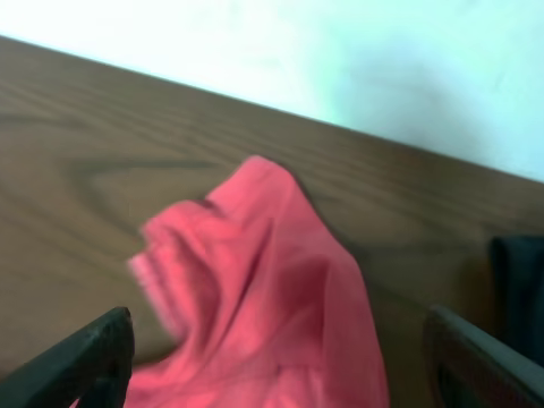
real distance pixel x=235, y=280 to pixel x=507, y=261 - 0.16 m.
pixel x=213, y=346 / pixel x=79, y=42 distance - 0.27 m.
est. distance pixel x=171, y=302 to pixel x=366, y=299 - 0.12 m.
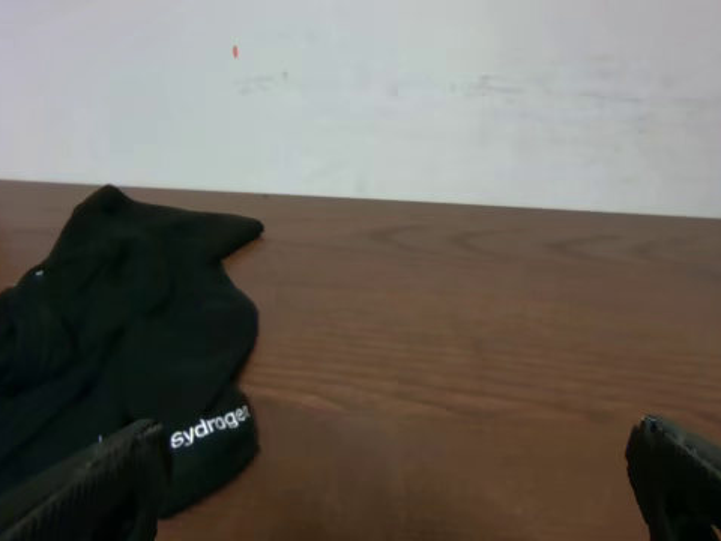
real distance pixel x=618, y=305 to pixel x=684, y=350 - 0.07 m.
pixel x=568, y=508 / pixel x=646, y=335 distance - 0.19 m.
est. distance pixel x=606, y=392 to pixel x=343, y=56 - 0.43 m.
